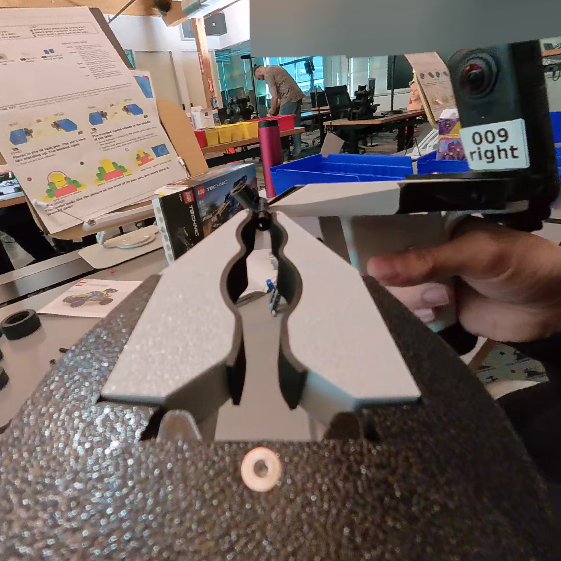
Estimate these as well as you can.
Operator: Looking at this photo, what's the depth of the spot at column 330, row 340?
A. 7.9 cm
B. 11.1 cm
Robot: A
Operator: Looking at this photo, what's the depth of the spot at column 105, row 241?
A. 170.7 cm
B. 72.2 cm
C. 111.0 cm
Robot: B
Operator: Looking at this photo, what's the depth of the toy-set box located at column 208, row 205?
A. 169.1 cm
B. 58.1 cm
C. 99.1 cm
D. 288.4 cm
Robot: B
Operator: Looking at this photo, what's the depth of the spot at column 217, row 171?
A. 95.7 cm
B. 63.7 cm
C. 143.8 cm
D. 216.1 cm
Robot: B
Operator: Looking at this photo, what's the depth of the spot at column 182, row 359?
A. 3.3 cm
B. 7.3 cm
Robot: B
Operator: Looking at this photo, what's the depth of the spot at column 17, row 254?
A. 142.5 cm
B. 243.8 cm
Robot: B
